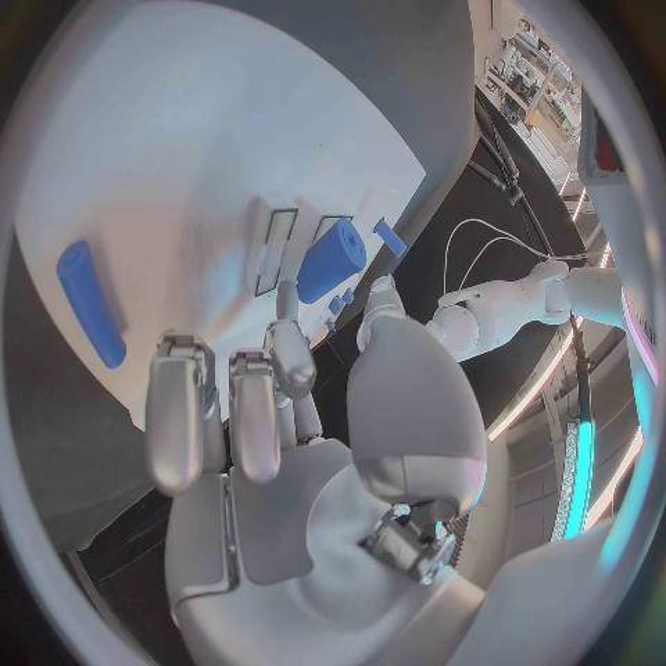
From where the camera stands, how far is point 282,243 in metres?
0.108

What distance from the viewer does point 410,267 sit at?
2.234 feet

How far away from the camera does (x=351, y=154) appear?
110 mm

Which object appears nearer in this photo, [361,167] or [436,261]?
[361,167]

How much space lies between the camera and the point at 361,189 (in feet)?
0.491

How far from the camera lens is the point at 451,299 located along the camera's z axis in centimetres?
32.0

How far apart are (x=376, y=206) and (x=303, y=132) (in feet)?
0.459

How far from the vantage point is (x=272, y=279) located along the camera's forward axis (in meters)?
0.126

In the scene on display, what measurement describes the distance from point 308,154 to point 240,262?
6.6 cm

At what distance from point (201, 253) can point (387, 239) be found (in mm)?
196

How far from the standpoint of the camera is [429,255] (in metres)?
0.625

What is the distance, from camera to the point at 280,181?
0.292ft

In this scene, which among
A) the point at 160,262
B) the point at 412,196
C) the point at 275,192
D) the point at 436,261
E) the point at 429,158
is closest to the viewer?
the point at 160,262

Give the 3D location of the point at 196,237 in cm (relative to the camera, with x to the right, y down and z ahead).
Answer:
(-6.2, -3.6, 7.3)

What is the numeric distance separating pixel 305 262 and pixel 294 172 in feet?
0.163

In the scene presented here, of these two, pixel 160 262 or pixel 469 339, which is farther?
pixel 469 339

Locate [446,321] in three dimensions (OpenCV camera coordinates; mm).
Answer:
(214, -17, 296)
